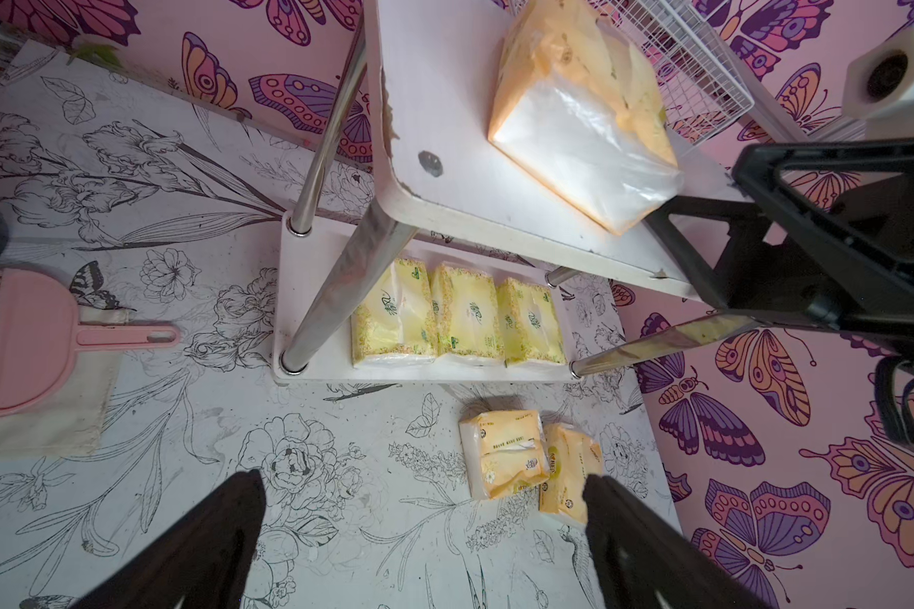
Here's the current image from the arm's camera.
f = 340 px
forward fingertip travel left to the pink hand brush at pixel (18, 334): 192 mm.
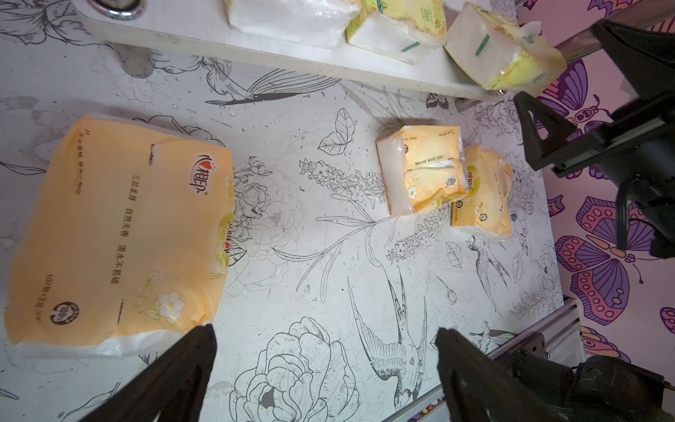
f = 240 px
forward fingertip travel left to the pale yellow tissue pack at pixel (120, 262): 50 mm.
